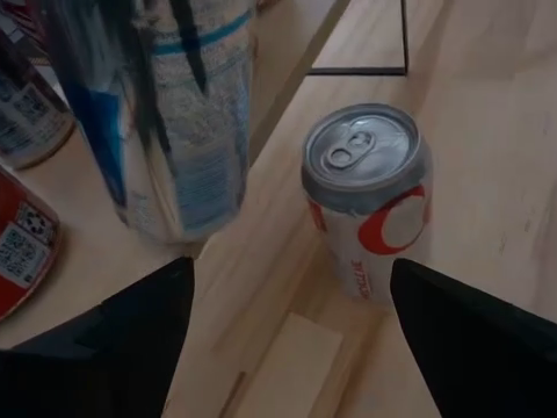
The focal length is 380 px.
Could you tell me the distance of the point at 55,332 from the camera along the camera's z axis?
0.061m

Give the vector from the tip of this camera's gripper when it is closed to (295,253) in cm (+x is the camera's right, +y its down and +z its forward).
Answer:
(0.8, 1.5, 18.9)

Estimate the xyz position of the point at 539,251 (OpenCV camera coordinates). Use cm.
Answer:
(16.7, 2.7, 24.7)

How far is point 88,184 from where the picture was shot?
0.184 m

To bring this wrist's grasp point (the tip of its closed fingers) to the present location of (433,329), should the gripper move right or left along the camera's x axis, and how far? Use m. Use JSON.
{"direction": "right", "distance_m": 0.030}

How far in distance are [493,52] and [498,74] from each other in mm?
35

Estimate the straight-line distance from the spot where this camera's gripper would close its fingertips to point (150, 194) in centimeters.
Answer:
4.9

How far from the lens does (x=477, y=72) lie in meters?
0.361

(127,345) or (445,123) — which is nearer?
(127,345)

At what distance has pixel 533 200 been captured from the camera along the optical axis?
0.269m

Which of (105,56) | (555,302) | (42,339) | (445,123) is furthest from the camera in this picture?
(445,123)

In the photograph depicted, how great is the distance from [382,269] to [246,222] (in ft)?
0.486

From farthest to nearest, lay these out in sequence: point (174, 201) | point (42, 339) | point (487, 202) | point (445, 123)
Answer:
point (445, 123)
point (487, 202)
point (174, 201)
point (42, 339)

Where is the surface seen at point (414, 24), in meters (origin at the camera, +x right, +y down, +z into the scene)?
(0.156, -0.211, 0.436)

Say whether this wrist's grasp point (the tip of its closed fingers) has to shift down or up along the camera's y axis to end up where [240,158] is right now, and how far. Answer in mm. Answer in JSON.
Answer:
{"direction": "up", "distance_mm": 36}

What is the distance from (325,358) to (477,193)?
6.48 inches

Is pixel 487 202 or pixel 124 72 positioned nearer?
pixel 124 72

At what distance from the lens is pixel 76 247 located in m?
0.158

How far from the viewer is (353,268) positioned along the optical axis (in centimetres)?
22.1

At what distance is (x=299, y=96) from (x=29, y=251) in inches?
13.19

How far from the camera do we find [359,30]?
0.465m

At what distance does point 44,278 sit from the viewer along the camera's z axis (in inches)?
5.97

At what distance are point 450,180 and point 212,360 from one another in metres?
0.225

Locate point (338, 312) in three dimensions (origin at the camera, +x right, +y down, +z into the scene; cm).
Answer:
(4.1, 7.1, 26.0)

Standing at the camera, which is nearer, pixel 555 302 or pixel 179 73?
pixel 179 73

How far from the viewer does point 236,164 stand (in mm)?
117

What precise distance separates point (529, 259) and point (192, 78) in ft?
0.813
